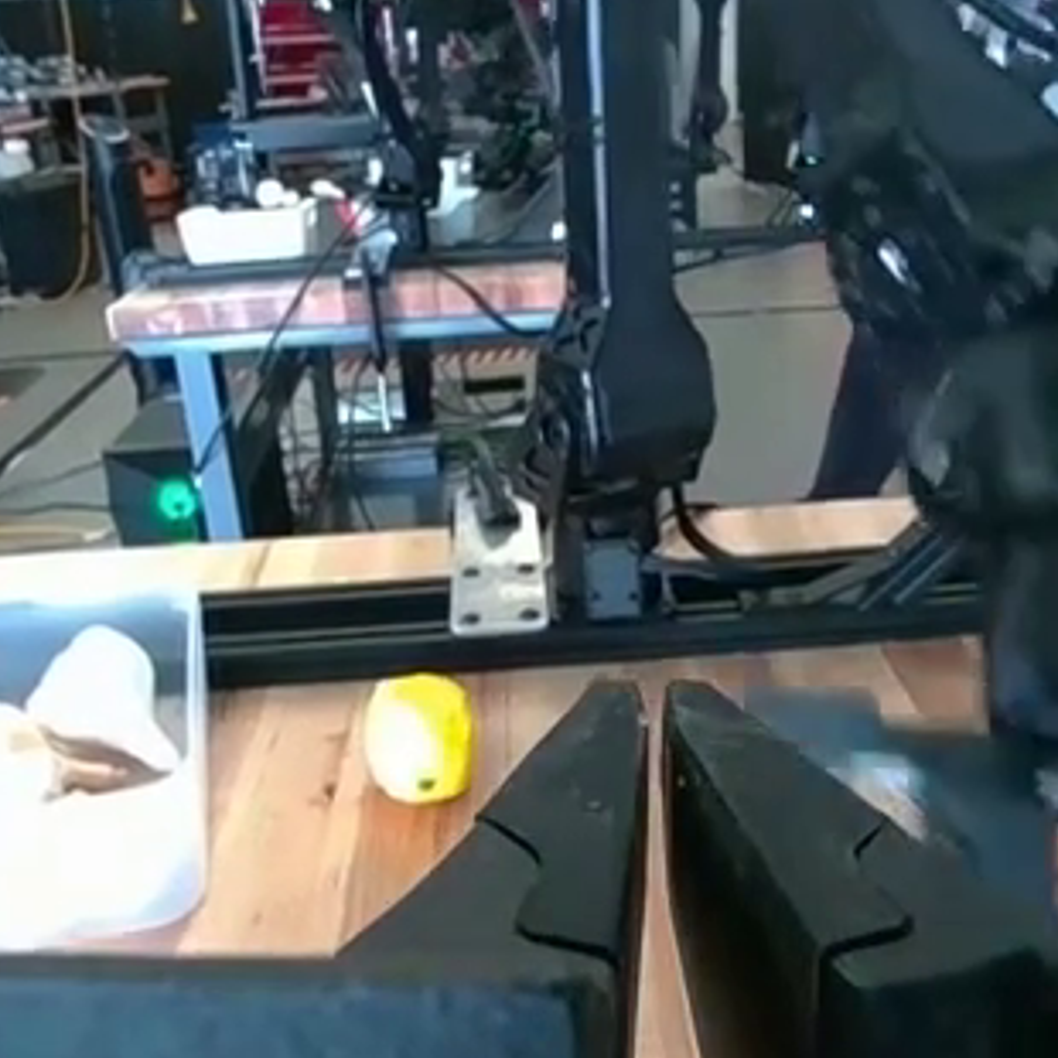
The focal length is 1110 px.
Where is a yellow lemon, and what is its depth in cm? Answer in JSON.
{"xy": [421, 728], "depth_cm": 45.2}
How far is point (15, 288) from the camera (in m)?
5.164
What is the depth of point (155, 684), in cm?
52.1
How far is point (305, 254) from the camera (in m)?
1.644
